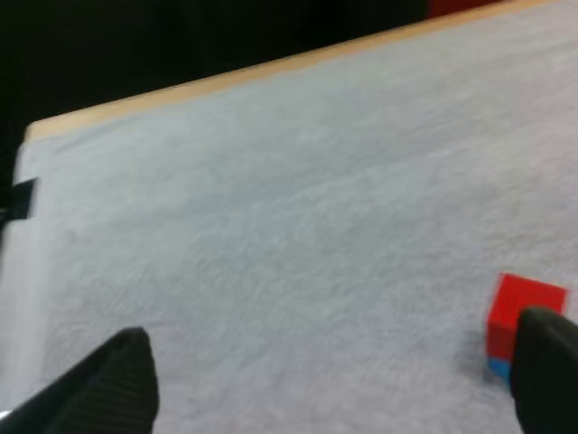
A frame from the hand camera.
### closer to camera: the spot at (330, 87) or the spot at (224, 211)?
The spot at (224, 211)

### closer to camera: the spot at (284, 313) or the spot at (348, 183)?
The spot at (284, 313)

### closer to camera: the spot at (150, 317) or the spot at (423, 403)?
The spot at (423, 403)

### Say the depth of the spot at (278, 395). Use cm.
41.8 centimeters

